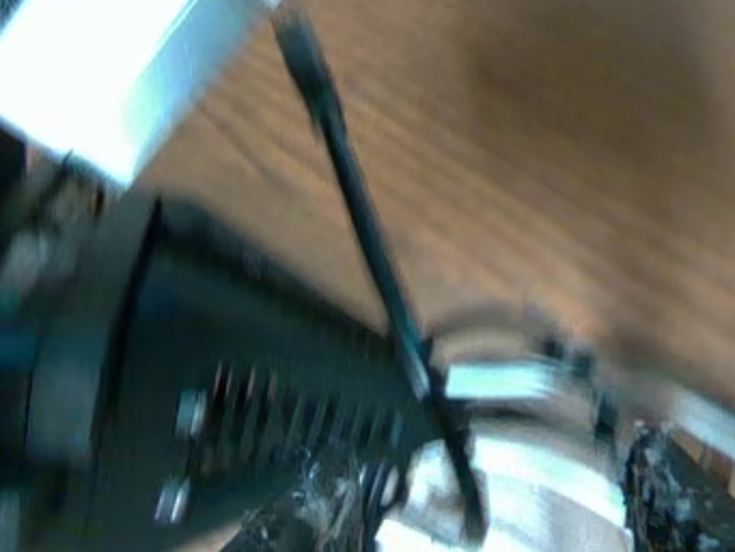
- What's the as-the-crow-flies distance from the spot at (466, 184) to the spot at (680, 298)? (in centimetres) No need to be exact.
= 12
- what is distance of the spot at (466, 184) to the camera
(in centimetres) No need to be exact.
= 35
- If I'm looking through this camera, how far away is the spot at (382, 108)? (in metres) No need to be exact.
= 0.38
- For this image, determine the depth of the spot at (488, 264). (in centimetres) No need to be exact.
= 34
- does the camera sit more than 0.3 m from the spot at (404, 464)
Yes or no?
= No.
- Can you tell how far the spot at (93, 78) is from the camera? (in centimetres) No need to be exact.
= 10
